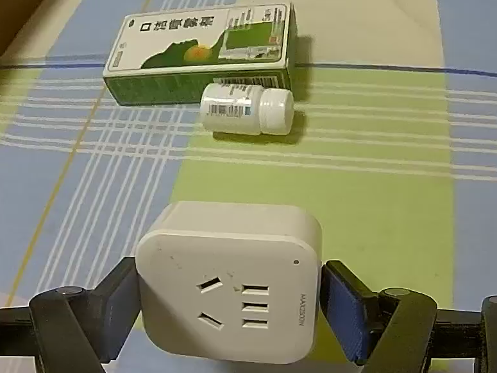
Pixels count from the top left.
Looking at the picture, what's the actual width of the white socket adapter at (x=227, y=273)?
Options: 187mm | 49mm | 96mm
49mm

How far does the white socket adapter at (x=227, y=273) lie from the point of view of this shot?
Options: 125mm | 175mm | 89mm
125mm

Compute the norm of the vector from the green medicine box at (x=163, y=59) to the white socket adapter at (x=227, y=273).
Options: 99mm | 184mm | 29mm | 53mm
184mm

